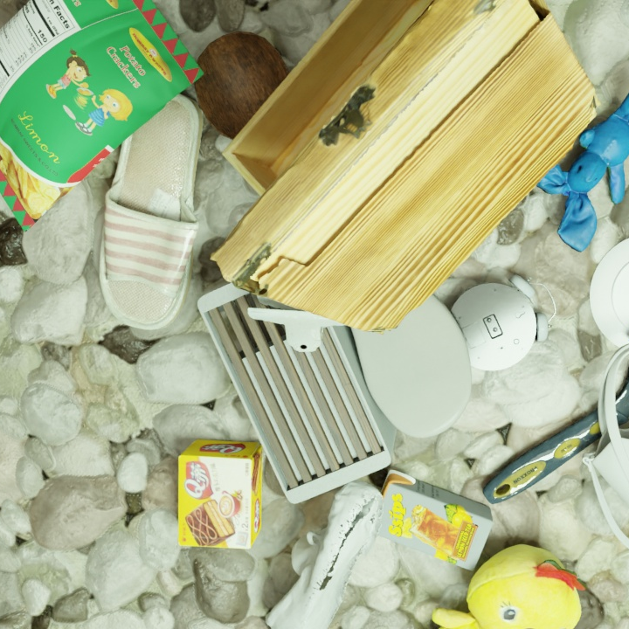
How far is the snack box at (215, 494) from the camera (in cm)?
89.8
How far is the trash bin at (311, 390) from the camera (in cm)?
84.9
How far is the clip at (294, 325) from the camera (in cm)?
77.1
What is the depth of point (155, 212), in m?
0.84
